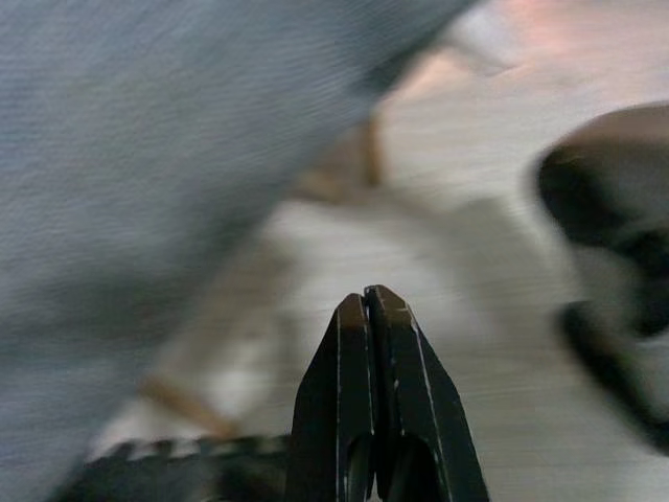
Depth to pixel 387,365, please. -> 7 cm.
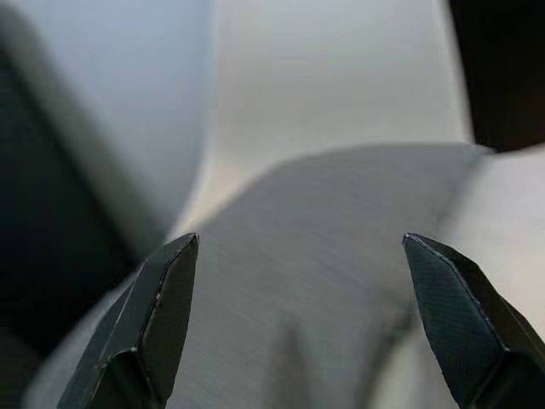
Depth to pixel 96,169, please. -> 87 cm.
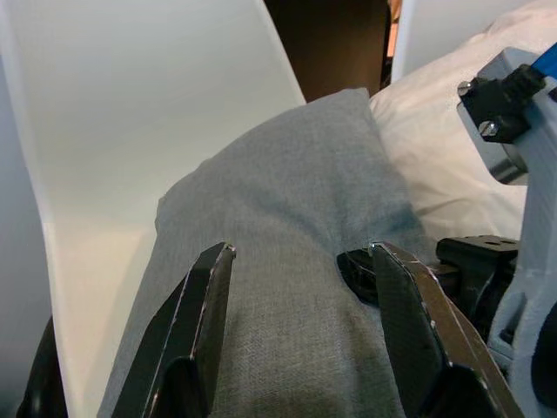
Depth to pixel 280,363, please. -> 16 cm.
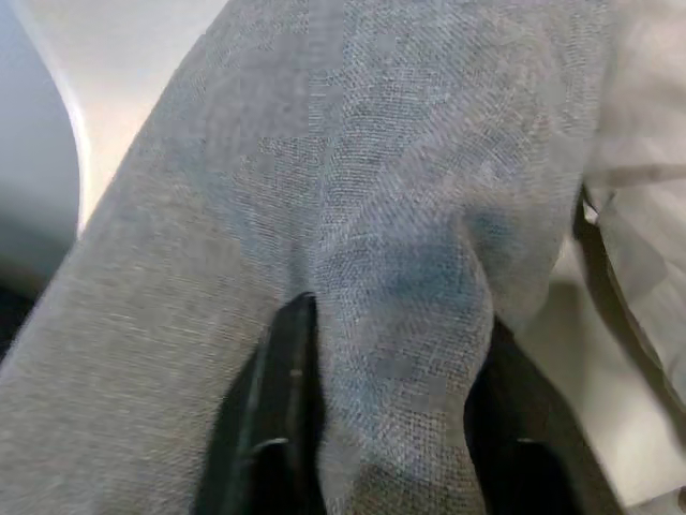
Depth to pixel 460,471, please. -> 6 cm.
